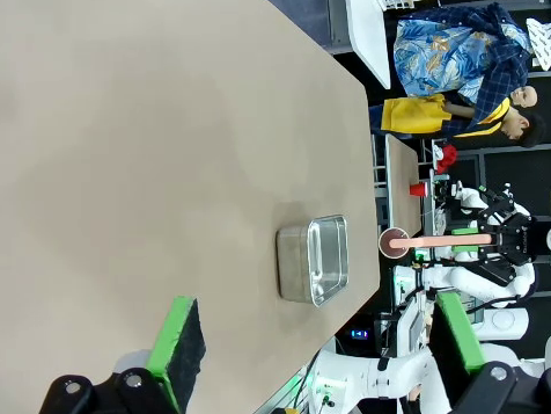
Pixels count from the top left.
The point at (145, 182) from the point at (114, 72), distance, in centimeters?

approximately 10.2 cm

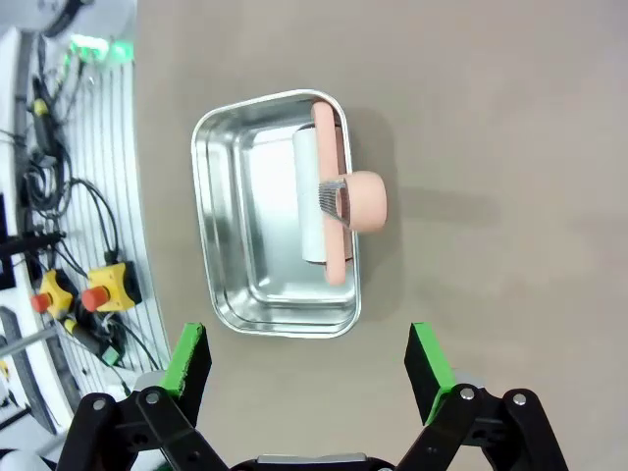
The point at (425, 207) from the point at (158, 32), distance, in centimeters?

approximately 34.2 cm

